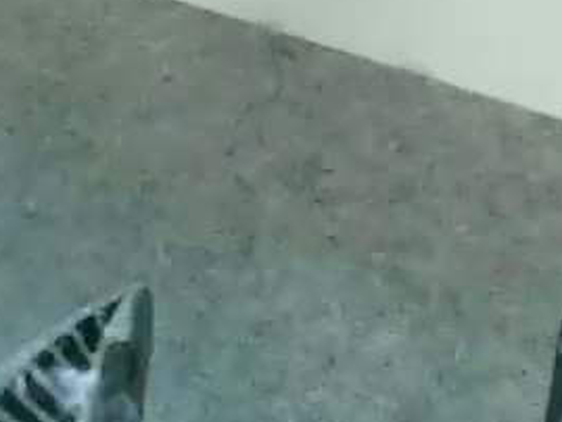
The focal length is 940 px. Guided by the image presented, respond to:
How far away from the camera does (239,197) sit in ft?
1.138

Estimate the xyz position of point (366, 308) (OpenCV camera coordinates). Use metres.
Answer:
(0.029, 0.032, 0.321)

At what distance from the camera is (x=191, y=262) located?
13.07 inches

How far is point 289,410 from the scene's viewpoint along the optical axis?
301 mm

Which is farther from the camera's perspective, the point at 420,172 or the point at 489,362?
the point at 420,172

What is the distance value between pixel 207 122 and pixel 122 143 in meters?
0.034

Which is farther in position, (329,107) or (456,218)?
(329,107)

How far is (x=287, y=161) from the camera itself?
0.355 m

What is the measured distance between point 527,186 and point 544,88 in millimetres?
41

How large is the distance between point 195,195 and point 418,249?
0.083 metres

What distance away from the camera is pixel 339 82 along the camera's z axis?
1.239 feet

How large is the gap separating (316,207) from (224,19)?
0.104 m

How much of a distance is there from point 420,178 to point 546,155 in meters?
0.048

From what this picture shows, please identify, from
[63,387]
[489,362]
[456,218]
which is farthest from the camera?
[456,218]

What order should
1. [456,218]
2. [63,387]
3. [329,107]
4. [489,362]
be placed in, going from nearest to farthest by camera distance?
[63,387] < [489,362] < [456,218] < [329,107]

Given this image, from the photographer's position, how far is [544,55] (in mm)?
348

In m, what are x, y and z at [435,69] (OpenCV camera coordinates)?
(0.062, -0.056, 0.375)

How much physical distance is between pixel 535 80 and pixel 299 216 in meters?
0.105

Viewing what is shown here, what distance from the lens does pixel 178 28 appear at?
0.396 meters

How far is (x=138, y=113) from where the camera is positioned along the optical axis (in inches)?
14.55

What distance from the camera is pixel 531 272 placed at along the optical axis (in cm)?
32.8

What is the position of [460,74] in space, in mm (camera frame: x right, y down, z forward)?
(71, -54, 372)
